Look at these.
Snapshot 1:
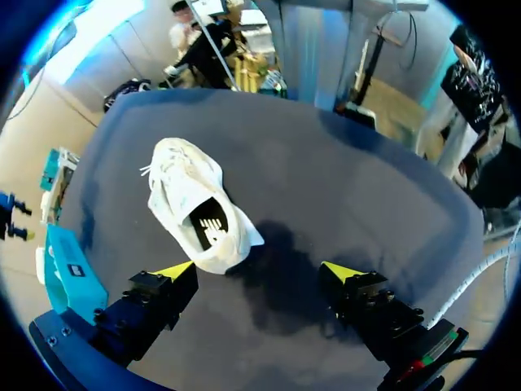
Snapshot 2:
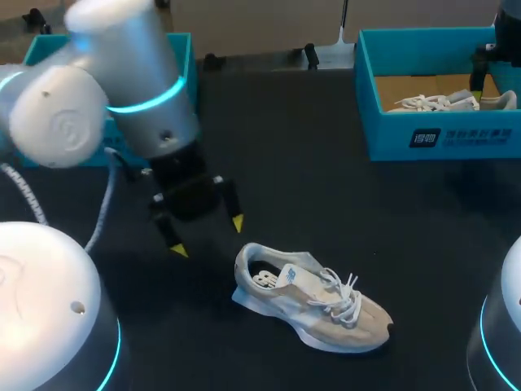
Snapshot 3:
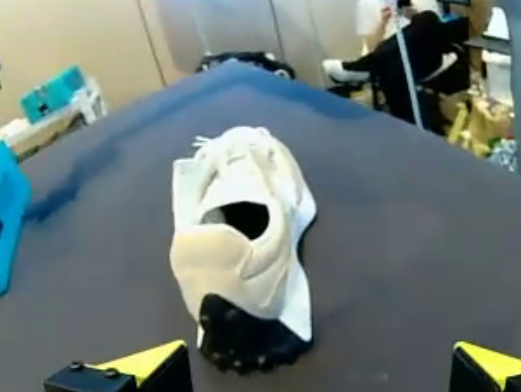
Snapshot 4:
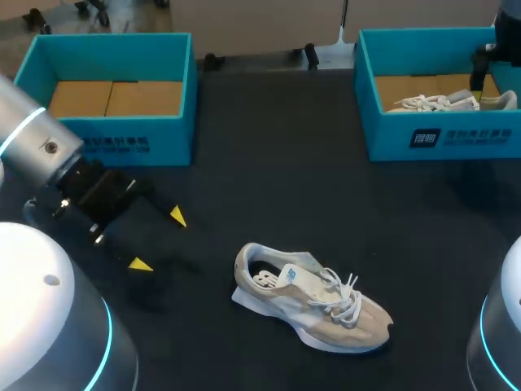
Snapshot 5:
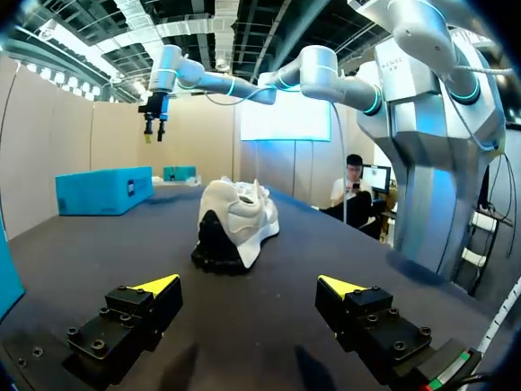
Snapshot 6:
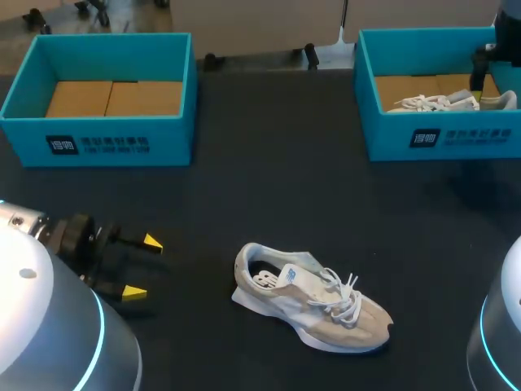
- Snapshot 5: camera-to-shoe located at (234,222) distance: 9.6 inches
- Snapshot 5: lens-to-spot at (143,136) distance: 94.4 inches
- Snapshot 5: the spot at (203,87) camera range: 27.4 inches
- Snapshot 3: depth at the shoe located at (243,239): 8.6 inches
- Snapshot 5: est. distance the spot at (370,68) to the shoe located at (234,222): 30.3 inches
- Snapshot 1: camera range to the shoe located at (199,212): 10.1 inches
